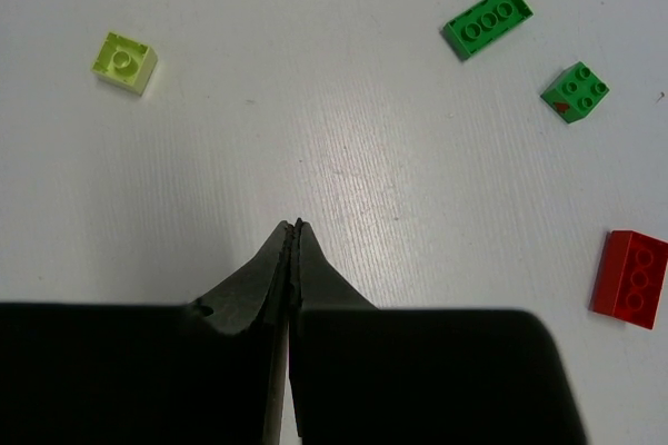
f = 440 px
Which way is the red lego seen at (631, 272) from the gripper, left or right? right
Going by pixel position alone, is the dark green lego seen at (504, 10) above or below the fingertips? above
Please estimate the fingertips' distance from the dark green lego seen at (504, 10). 29.0 centimetres
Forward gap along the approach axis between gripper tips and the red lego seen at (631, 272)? 6.6 centimetres
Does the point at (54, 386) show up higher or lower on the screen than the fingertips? lower
